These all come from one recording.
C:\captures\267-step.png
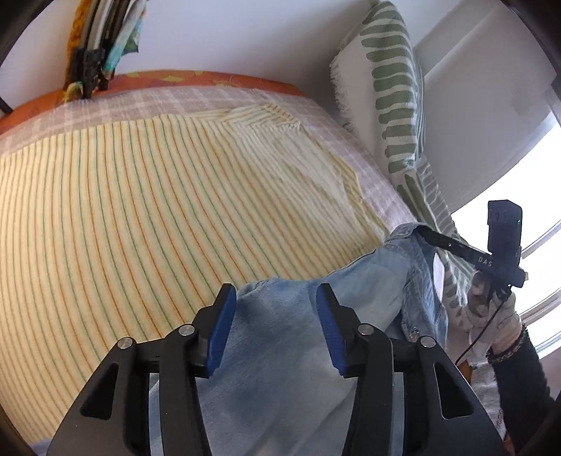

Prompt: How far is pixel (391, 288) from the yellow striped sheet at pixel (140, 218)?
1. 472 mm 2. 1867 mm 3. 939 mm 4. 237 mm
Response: 4.

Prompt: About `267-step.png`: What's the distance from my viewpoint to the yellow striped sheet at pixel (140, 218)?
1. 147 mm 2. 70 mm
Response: 1.

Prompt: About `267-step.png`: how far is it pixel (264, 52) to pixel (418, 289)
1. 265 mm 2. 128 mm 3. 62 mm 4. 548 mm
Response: 4.

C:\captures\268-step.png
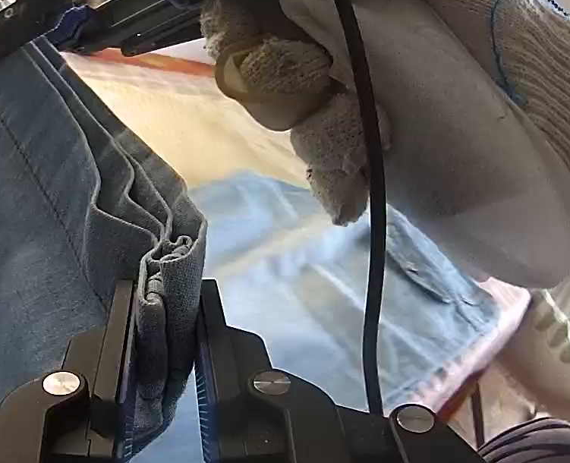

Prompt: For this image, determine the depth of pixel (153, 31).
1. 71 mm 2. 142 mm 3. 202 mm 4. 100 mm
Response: 3.

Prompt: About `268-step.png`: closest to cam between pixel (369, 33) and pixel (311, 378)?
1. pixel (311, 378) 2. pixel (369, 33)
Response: 2.

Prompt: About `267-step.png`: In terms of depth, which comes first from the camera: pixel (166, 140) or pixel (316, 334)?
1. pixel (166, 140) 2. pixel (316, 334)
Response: 2.

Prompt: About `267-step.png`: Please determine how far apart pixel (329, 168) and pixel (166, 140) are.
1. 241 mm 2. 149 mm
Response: 1.

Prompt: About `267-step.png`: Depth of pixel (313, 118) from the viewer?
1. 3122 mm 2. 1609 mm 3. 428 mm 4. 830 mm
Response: 3.

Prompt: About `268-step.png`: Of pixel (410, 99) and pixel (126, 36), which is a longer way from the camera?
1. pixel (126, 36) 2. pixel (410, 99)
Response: 1.

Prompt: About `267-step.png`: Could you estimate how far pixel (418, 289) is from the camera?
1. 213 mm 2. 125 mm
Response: 1.

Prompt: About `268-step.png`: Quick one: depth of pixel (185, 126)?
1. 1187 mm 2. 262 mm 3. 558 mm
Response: 3.

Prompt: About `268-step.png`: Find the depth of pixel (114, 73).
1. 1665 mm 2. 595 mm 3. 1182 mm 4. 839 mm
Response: 2.

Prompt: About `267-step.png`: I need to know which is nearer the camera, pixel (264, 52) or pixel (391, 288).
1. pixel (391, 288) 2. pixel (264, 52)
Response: 1.

